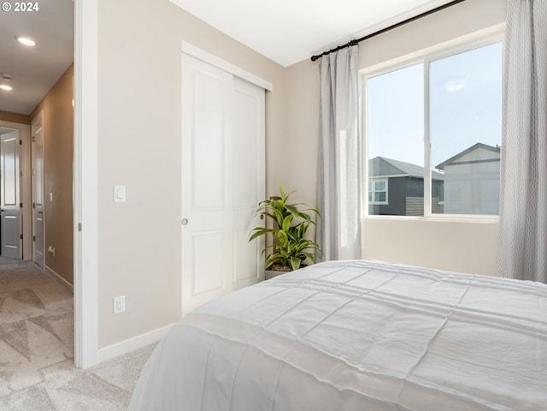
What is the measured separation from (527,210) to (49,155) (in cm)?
534

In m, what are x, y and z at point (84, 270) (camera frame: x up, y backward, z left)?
(-0.40, -1.84, 1.18)

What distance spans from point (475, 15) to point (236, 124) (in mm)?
2214

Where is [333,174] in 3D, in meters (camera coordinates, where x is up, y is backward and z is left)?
(0.33, -3.10, -0.63)

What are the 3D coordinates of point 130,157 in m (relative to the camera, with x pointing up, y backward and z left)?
(0.34, -2.07, 1.01)

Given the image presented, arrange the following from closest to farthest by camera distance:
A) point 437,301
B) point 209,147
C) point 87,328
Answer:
point 437,301, point 87,328, point 209,147

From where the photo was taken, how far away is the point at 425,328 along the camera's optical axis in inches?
32.3

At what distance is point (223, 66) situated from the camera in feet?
9.21

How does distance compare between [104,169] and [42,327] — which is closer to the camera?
[104,169]

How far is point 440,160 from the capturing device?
104 inches

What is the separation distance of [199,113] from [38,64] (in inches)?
92.7

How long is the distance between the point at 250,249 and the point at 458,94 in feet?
8.04

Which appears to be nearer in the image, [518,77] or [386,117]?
[518,77]

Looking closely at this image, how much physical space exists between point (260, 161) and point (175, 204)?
128 cm

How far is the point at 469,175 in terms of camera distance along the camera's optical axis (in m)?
2.49

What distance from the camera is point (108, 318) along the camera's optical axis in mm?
1958

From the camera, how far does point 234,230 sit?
9.97 feet

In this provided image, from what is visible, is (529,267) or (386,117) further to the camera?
(386,117)

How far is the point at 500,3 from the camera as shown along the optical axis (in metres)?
2.21

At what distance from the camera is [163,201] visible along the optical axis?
2277 mm

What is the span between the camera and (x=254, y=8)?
2494mm

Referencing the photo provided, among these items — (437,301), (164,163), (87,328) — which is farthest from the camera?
(164,163)

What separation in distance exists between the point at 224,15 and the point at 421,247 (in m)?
2.67
